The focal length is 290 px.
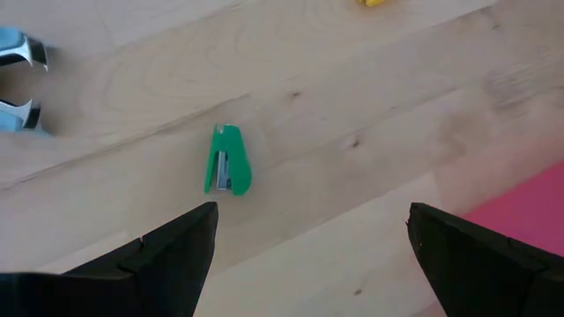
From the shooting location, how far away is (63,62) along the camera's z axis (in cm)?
14.3

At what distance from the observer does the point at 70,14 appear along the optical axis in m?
0.142

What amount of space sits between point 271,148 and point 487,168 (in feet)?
0.544

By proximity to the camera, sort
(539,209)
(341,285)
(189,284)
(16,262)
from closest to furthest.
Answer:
(189,284), (16,262), (341,285), (539,209)

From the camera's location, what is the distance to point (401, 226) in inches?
7.82

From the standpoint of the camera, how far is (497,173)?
215 mm

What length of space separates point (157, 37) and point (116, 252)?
4.95 inches

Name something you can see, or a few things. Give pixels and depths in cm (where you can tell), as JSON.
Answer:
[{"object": "small green stapler", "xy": [227, 160], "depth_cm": 15.1}, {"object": "blue-and-silver stapler remover", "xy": [10, 40]}]

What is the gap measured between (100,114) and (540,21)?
1.011 ft

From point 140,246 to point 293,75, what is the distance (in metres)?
0.132

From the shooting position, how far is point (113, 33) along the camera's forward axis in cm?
14.7

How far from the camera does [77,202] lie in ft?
0.486

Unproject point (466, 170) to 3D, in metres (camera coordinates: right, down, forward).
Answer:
(0.134, 0.006, 0.208)

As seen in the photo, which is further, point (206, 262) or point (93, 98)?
point (93, 98)

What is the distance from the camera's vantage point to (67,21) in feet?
0.465

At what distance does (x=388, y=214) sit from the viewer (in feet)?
0.640

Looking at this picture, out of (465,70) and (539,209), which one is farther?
(539,209)

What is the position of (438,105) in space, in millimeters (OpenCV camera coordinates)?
(108, -40, 199)
